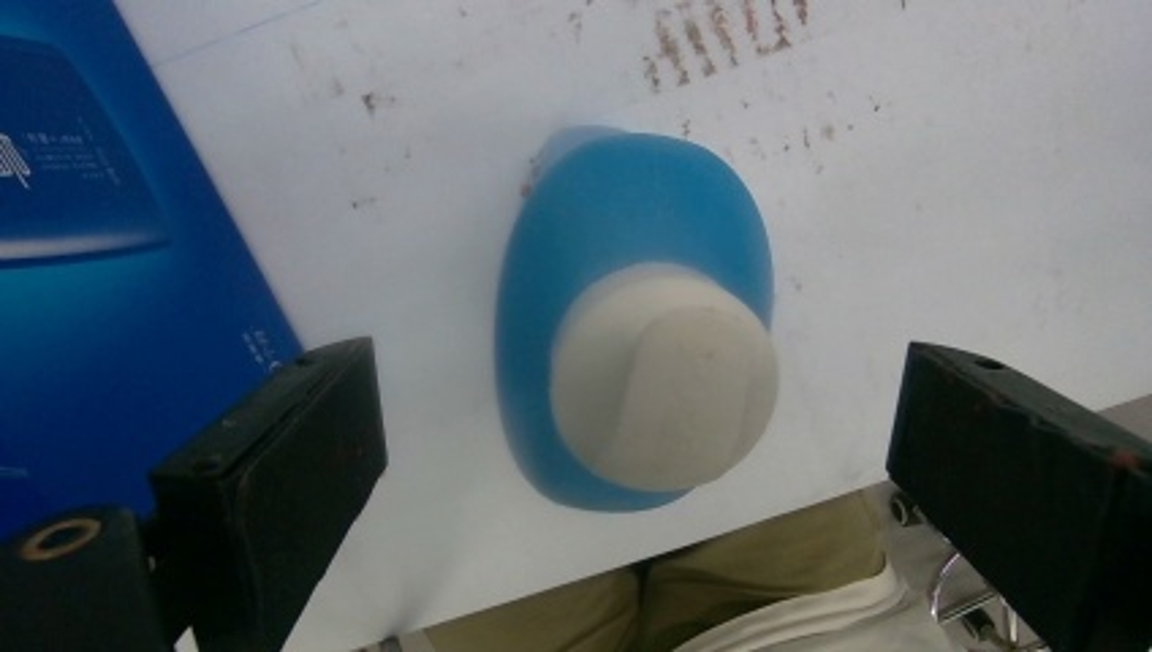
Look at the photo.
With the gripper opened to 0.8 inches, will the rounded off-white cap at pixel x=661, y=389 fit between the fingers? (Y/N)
N.

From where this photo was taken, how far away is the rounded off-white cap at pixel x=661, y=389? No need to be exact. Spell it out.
Three inches.

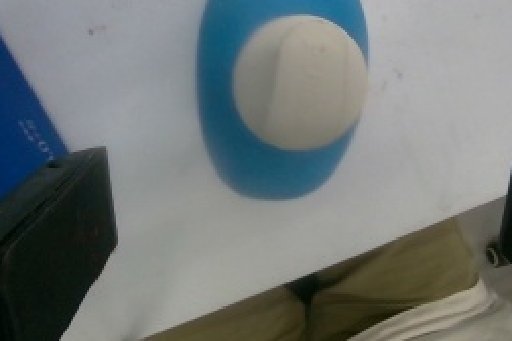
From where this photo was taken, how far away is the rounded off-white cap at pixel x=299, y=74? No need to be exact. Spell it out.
Four inches.

